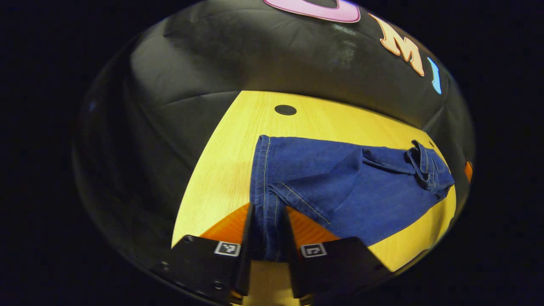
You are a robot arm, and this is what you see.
Out of the cuffs near 265,204 and the spot at pixel 358,178, closest to the camera is the cuffs near 265,204.
Out of the spot at pixel 309,238 and the spot at pixel 353,66, closest to the camera is the spot at pixel 309,238.
Out of the spot at pixel 296,191 and the spot at pixel 216,159, closest to the camera is the spot at pixel 296,191.
Out of the spot at pixel 186,153 and the spot at pixel 335,103, closest to the camera is the spot at pixel 335,103.
From the cuffs near 265,204 to the spot at pixel 358,178 it is 0.150 meters.
